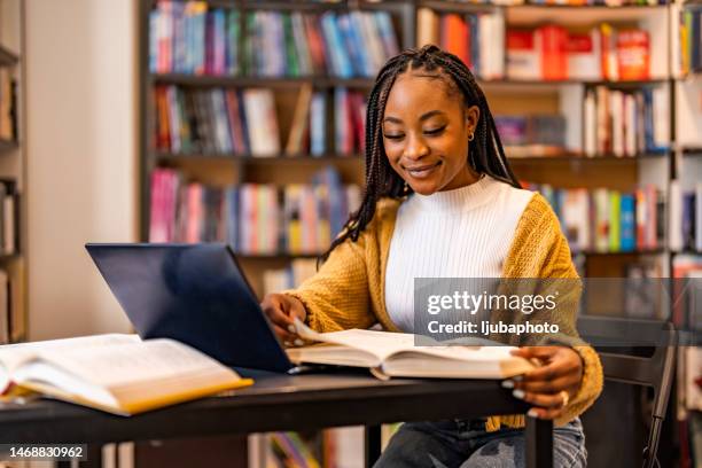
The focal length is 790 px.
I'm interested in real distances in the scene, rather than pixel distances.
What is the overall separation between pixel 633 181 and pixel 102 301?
2.31m

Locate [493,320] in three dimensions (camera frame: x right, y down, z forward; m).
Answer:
(0.24, 0.14, 1.32)

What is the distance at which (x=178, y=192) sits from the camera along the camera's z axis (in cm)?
303

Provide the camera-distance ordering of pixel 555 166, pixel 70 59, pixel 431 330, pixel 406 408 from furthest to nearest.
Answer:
pixel 555 166 > pixel 70 59 > pixel 431 330 > pixel 406 408

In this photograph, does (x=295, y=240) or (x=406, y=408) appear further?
(x=295, y=240)

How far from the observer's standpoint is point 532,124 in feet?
11.1

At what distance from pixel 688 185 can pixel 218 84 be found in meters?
1.93

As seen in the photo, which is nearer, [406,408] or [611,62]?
[406,408]

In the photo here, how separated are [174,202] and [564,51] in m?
1.73

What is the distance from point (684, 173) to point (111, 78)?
2266 mm

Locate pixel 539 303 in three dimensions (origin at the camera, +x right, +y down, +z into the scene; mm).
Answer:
(287, 106, 1207)

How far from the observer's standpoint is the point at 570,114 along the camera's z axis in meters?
3.36

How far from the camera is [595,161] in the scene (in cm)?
343

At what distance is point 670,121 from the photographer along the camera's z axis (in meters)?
3.29

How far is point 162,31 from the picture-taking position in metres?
2.99

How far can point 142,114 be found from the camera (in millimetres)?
3023

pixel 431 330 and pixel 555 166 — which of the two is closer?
pixel 431 330

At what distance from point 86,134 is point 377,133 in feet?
5.93

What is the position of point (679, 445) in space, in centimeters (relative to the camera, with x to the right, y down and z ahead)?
(122, 78, 294)

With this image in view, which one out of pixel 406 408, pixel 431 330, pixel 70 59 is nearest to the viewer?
pixel 406 408

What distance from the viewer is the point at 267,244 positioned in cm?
308

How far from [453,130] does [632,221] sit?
2.27 m

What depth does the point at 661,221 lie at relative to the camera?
328cm
